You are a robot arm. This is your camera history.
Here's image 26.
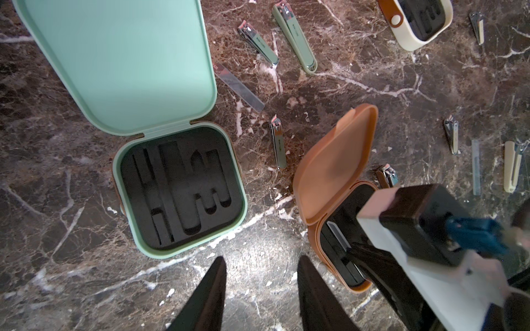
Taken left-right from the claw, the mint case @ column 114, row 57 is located 4.3 inches to the left.
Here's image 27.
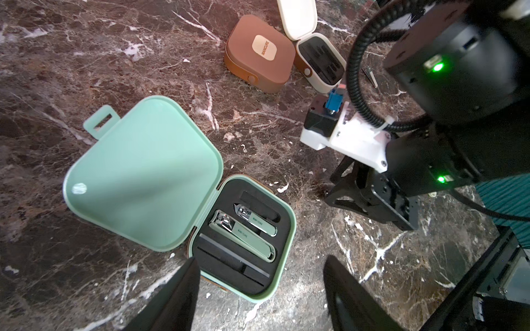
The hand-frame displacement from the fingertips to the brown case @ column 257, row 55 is 0.1 inches to the left, 3.7 inches up and 10.4 inches forward.
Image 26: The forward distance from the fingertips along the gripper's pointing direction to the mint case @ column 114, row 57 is 3.7 inches.
